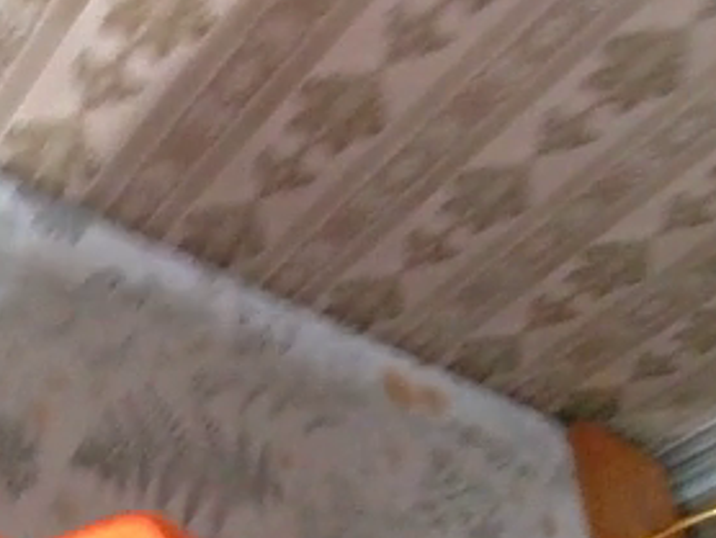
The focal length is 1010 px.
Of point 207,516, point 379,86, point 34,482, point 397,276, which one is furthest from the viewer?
point 397,276

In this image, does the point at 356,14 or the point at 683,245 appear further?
the point at 683,245

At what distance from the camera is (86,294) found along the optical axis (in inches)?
25.25

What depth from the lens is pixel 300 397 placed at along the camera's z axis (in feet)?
2.385

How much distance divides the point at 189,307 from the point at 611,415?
47.4cm

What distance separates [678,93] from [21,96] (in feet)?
1.417

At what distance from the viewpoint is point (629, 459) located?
38.68 inches

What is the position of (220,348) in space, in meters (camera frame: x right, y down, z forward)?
(-0.098, 0.056, 0.699)

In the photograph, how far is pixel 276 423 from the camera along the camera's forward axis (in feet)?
2.276

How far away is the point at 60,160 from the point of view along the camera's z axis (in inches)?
26.27

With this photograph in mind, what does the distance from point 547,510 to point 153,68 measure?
0.496 meters

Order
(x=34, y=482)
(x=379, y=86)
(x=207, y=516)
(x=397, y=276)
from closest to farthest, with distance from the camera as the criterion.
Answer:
(x=34, y=482)
(x=207, y=516)
(x=379, y=86)
(x=397, y=276)

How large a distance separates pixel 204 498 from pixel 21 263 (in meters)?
0.188

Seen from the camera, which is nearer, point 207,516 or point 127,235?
point 207,516

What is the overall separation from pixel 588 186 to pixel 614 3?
6.02 inches

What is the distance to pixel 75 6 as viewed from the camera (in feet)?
1.923

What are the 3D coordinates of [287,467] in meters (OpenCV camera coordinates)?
(-0.049, 0.135, 0.675)

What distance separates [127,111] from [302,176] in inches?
5.23

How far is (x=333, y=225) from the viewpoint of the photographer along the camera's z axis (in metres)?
0.749

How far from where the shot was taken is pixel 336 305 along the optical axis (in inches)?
32.14

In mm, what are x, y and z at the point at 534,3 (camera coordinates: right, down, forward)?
(105, -160, 635)

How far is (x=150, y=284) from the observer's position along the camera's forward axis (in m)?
0.689

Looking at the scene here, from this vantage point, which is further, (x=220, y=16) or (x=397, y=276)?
(x=397, y=276)
